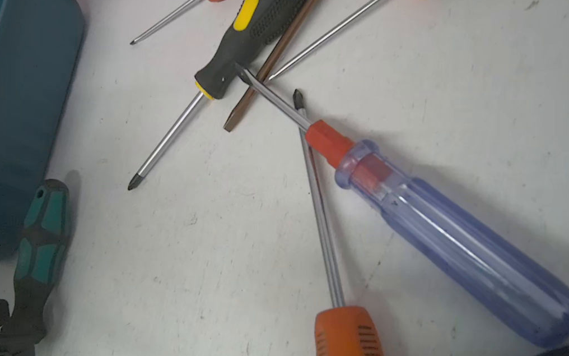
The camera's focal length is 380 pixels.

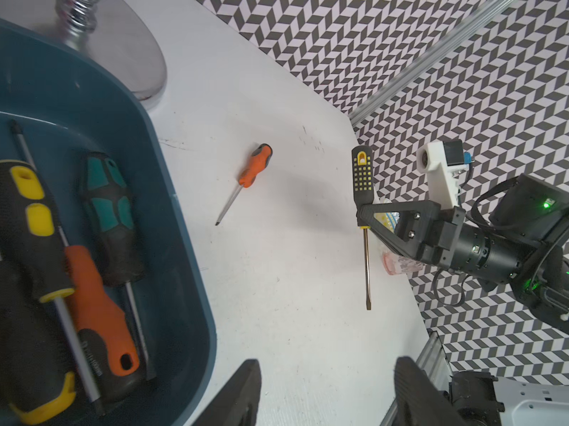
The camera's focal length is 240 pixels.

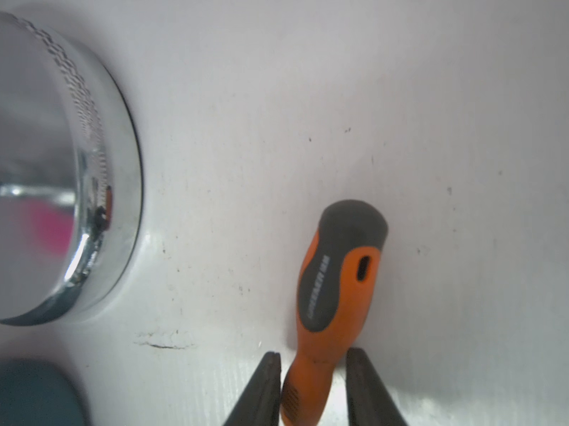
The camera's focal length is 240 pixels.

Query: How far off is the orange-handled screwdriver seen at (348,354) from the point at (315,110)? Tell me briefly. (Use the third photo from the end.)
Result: About 9.8 centimeters.
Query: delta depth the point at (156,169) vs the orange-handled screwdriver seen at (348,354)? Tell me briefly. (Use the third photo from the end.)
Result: Just about 8.6 centimeters.
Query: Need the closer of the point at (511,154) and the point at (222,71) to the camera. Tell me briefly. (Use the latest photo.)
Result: The nearer one is the point at (511,154).
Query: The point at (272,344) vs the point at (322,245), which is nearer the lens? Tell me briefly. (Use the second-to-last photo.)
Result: The point at (272,344).
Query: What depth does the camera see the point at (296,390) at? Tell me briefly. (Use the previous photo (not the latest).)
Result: It's roughly 27.5 centimeters from the lens.
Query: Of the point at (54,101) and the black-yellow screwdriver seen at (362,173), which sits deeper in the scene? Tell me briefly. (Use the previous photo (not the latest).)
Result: The black-yellow screwdriver seen at (362,173) is farther.
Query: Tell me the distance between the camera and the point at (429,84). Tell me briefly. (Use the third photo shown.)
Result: 8.4 centimeters from the camera.
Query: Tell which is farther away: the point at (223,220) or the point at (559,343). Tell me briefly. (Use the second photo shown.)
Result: The point at (559,343) is the farther one.
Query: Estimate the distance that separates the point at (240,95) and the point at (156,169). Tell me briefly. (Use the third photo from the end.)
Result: Estimated: 6.3 centimeters.
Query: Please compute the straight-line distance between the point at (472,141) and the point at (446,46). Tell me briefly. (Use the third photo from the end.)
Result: Approximately 3.8 centimeters.
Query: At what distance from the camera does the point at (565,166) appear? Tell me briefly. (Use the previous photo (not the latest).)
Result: 48.9 centimeters or so.
